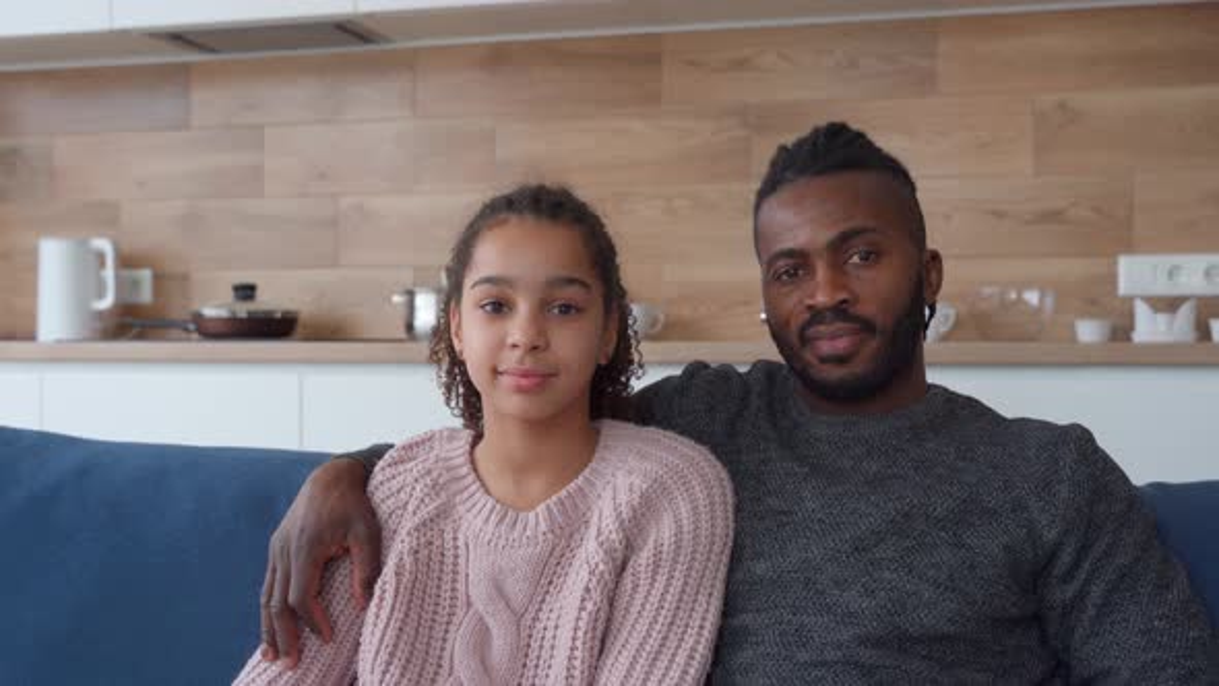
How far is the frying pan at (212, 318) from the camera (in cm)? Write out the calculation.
Opposite edges: (120, 319), (299, 319)
Real size ≈ 38.8 cm
Size in pixels = 299 − 120 = 179 px
Focal length ≈ 1310 px
Depth = focal length × real size / size in pixels = 1310 × 38.8 / 179 = 284.0 cm
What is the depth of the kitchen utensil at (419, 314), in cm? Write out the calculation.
Opposite edges: (416, 287), (416, 340)
Real size ≈ 11.9 cm
Size in pixels = 340 − 287 = 53 px
Depth = focal length × real size / size in pixels = 1310 × 11.9 / 53 = 294.1 cm
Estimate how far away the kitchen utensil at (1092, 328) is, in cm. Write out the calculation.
Opposite edges: (1073, 330), (1112, 330)
Real size ≈ 7.7 cm
Size in pixels = 1112 − 1073 = 39 px
Depth = focal length × real size / size in pixels = 1310 × 7.7 / 39 = 258.6 cm
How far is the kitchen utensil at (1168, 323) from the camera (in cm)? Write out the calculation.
Opposite edges: (1133, 320), (1197, 320)
Real size ≈ 12.6 cm
Size in pixels = 1197 − 1133 = 64 px
Depth = focal length × real size / size in pixels = 1310 × 12.6 / 64 = 257.9 cm
